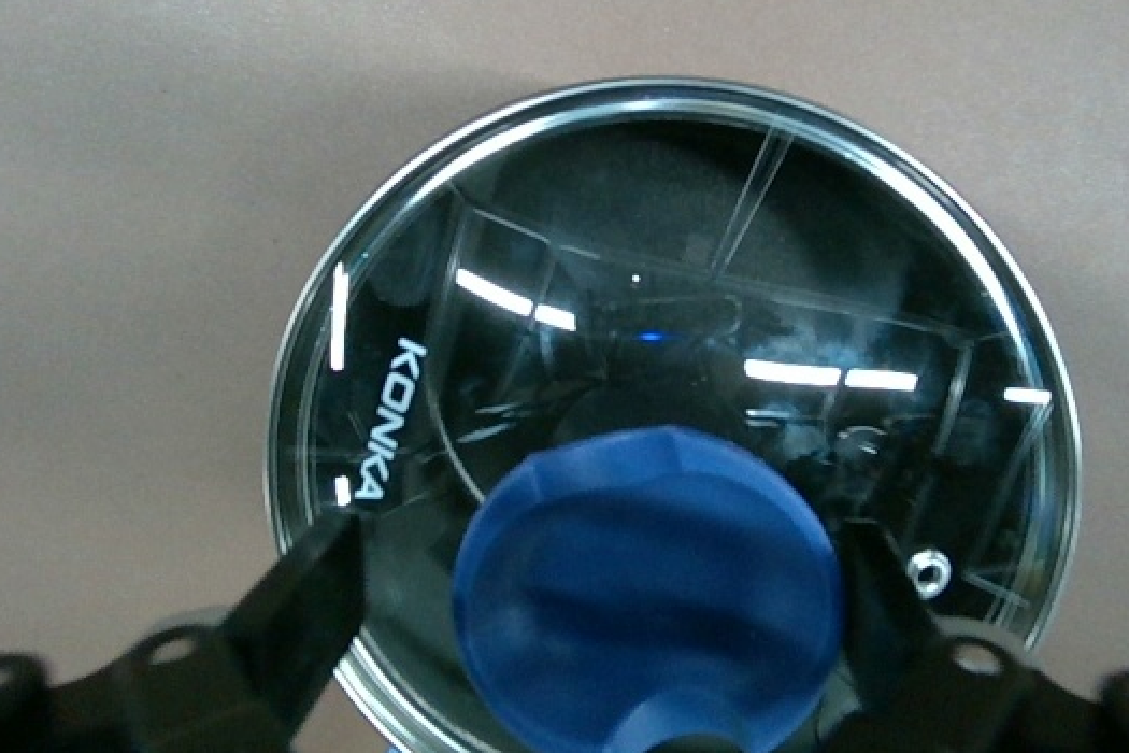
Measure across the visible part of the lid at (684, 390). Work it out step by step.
Actual span ≈ 16.8 cm
Opposite edges: (267, 487), (1038, 309)
Span in the image = √((1038 - 267)² + (487 - 309)²) = 791 px
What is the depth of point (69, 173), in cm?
25.9
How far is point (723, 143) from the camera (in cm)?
19.7
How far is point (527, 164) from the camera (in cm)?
19.4
